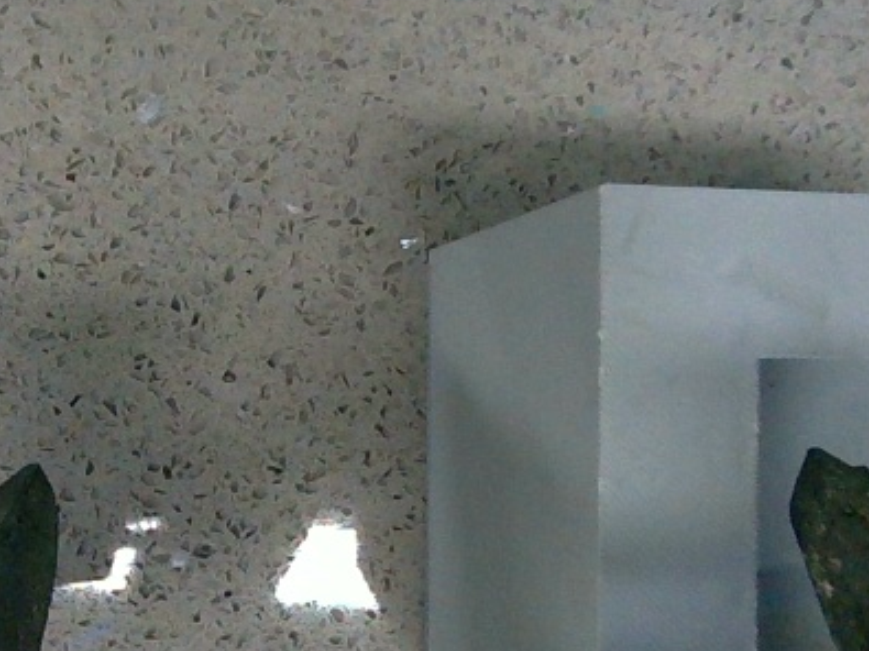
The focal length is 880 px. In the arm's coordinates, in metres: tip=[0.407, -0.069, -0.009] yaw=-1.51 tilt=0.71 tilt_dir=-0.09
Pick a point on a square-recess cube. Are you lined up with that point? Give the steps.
Square-recess cube: at (645, 350)
Going straight down, the gripper lands at: (325, 486)
Error right in the image ≈ 0.024 m
Error up in the image ≈ 0.016 m
Image right, in the arm's axes = (cos(yaw), sin(yaw)) = (cos(-1.51), sin(-1.51)) = (0.061, -0.998)
Image up, in the arm's axes = (-sin(yaw), cos(yaw)) = (0.998, 0.061)
Move = error right × image right + error up × image up = 0.024 × (0.061, -0.998) + 0.016 × (0.998, 0.061) = (0.017, -0.023) m
Target = tip + move = (0.407, -0.069) + (0.017, -0.023) = (0.424, -0.092) m
Length of the move = √(0.017² + (-0.023)²) = 0.029 m
Lined up (within 0.02 m)? 0.029 ≥ 0.02, so no
